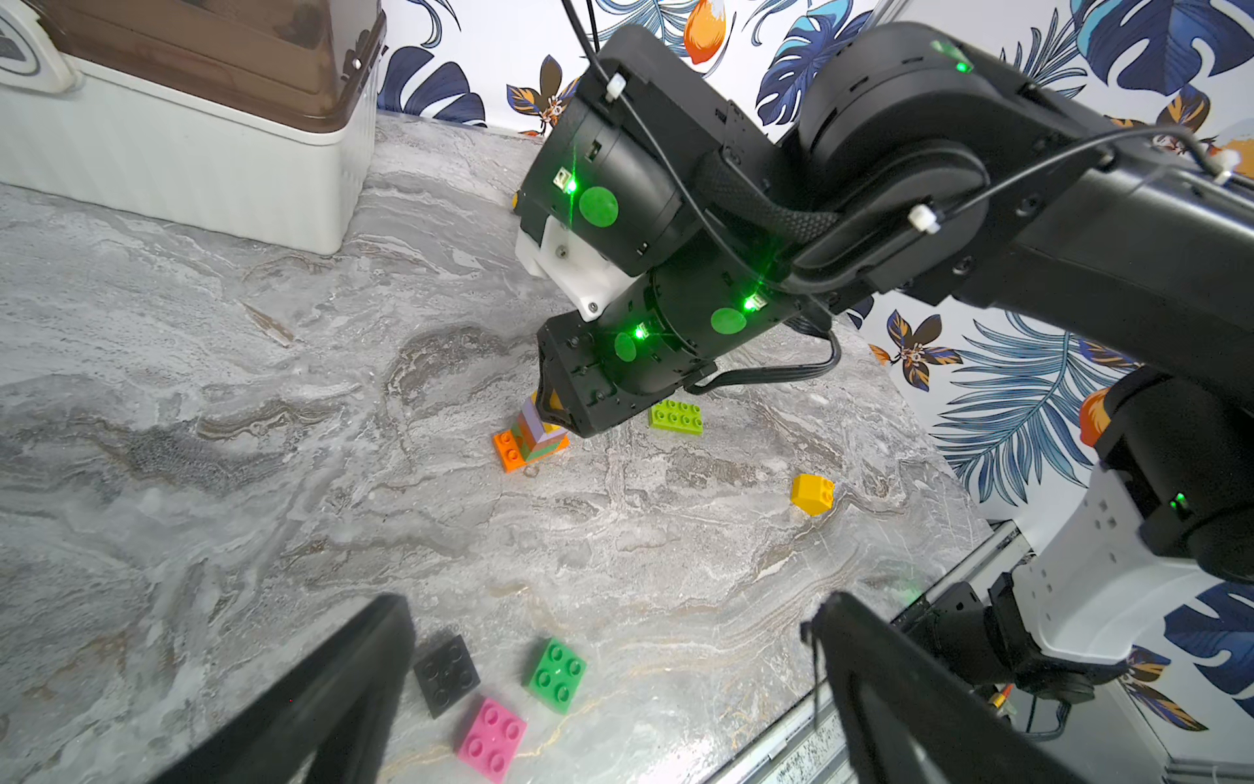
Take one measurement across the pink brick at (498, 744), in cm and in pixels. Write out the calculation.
Real size ≈ 3.2 cm
Edge pixels: (470, 730), (516, 753)
Size in the image = √((516 - 470)² + (753 - 730)²) = 51 px
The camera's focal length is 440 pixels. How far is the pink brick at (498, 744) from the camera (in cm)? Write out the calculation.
Distance from the camera = focal length × real size / size in the image = 440 × 3.2 / 51 = 27.6 cm
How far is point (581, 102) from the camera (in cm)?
15.4
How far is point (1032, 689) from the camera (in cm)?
39.2
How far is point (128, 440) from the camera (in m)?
0.286
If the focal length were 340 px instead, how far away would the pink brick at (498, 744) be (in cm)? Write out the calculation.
Distance from the camera = focal length × real size / size in the image = 340 × 3.2 / 51 = 21.3 cm
